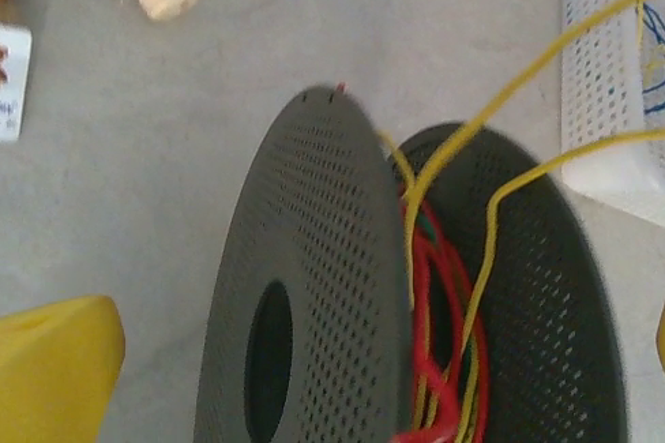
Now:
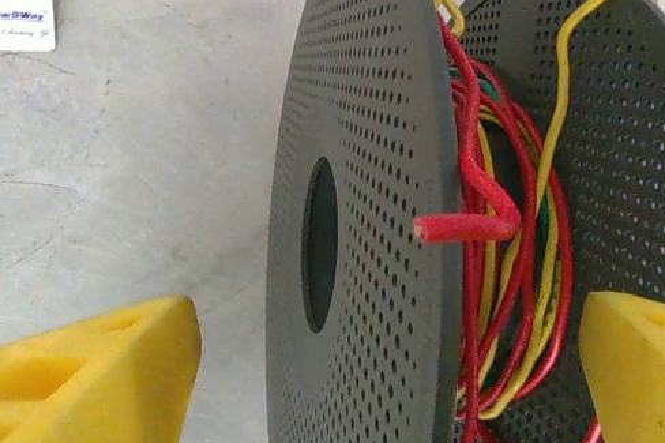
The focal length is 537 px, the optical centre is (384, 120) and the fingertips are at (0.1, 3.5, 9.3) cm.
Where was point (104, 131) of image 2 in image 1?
[55, 221]
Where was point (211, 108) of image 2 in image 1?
[163, 203]
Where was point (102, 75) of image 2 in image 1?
[61, 167]
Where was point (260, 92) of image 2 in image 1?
[212, 191]
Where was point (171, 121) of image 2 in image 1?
[121, 214]
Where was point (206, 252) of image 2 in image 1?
[143, 346]
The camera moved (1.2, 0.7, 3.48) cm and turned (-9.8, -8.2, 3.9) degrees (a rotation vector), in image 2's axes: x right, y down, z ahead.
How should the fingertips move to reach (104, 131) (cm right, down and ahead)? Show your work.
Match in image 1: (55, 221)
Lens distortion: small
With the camera's turn undone = (55, 221) rotated by (9.8, 8.2, -3.9) degrees = (162, 142)
Shift in x = 162 - 104 = 58 px
Pixels from centre = 162 - 384 = -222 px
Depth = (focal length · move right - pixels from centre · move ahead) / shift = (537 · 1.2 - (-222) · 3.48) / 58 = (644.4 - (-772.56)) / 58 = 1416.96 / 58 = 24.4 cm
Right of the camera = (x - centre x) · depth / focal length = (104 - 384) · 24.4 / 537 = -12.7 cm
Down from the camera = (y - centre y) · depth / focal length = (131 - 120) · 24.4 / 537 = 0.5 cm
Offset = (right, down, depth) - fingertips = (-12.7, 0.5, 24.4) - (0.1, 3.5, 9.3) = (-12.8, -3.0, 15.1) cm
Is that point where the fingertips would close? no
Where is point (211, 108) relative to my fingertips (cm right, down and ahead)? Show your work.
Match in image 1: (163, 203)
Lens distortion: small
With the camera's turn undone = (163, 203) rotated by (9.8, 8.2, -3.9) degrees = (253, 120)
Shift in x = 253 - 211 = 42 px
Pixels from centre = 253 - 384 = -131 px
Depth = (focal length · move right - pixels from centre · move ahead) / shift = (537 · 1.2 - (-131) · 3.48) / 42 = (644.4 - (-455.88)) / 42 = 1100.28 / 42 = 26.2 cm
Right of the camera = (x - centre x) · depth / focal length = (211 - 384) · 26.2 / 537 = -8.4 cm
Down from the camera = (y - centre y) · depth / focal length = (108 - 120) · 26.2 / 537 = -0.6 cm
Offset = (right, down, depth) - fingertips = (-8.4, -0.6, 26.2) - (0.1, 3.5, 9.3) = (-8.5, -4.1, 16.9) cm
Is that point where the fingertips would close? no
